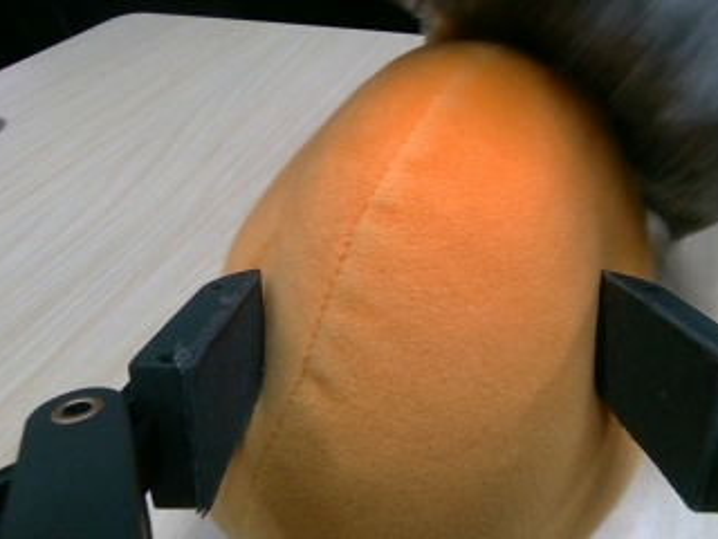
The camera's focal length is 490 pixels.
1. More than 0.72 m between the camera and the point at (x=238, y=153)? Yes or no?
no
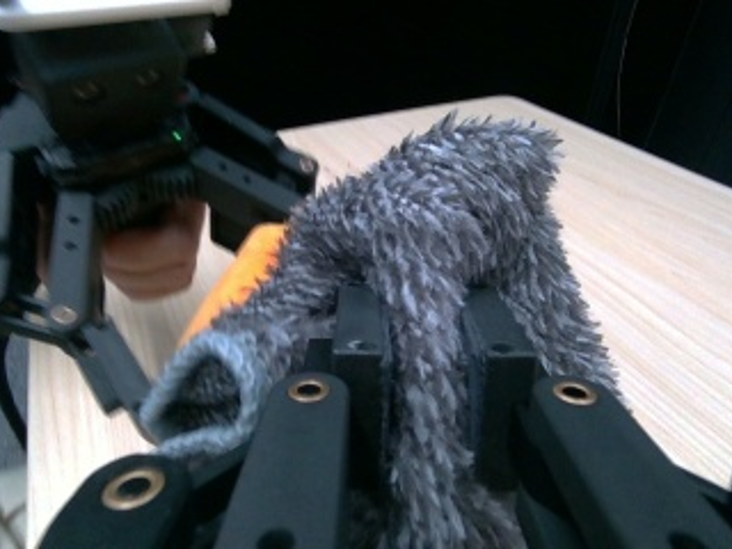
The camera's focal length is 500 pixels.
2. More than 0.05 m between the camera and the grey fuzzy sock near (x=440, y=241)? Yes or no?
yes
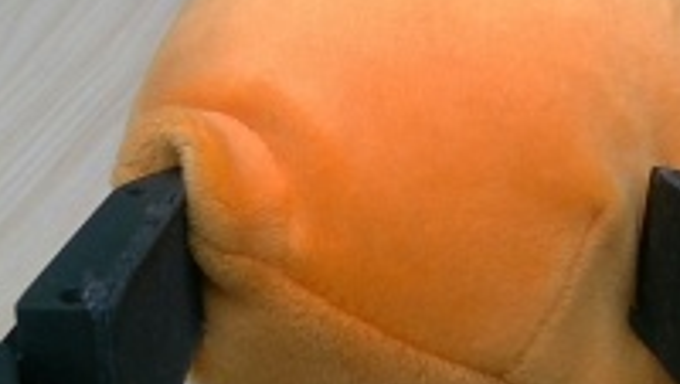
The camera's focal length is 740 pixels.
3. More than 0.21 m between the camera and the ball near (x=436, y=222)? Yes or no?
no
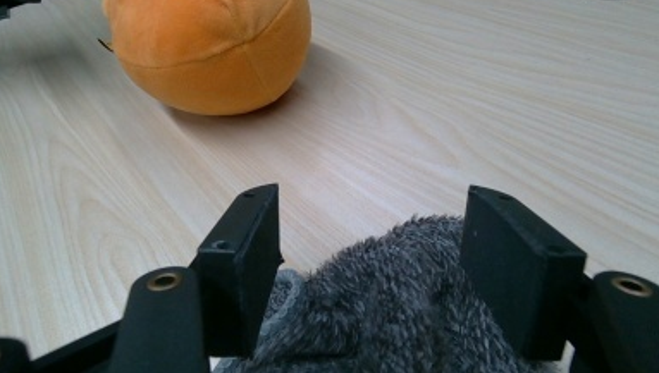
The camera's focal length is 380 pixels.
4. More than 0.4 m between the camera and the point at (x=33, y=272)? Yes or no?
no
